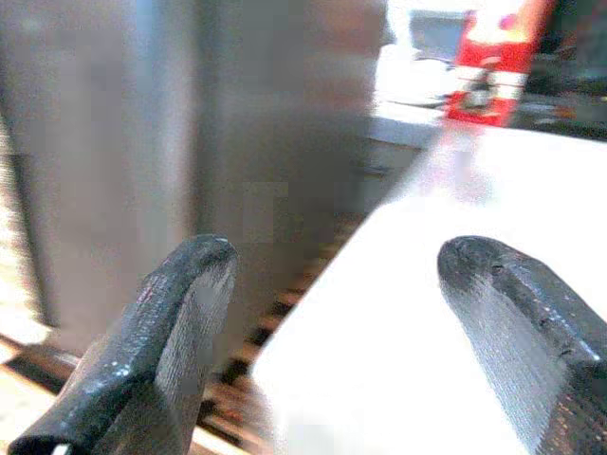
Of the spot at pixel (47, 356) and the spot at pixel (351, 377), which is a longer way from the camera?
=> spot at pixel (47, 356)
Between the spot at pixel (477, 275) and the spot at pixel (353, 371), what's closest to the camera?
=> spot at pixel (477, 275)
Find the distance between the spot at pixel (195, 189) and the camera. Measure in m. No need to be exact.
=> 0.21
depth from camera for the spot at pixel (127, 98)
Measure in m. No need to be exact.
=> 0.18
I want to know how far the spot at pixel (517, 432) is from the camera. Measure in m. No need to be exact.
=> 0.07
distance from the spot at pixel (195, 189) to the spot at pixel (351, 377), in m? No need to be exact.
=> 0.13
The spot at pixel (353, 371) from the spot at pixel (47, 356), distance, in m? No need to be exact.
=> 0.22
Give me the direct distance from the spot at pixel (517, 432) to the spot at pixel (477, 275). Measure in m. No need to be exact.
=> 0.03
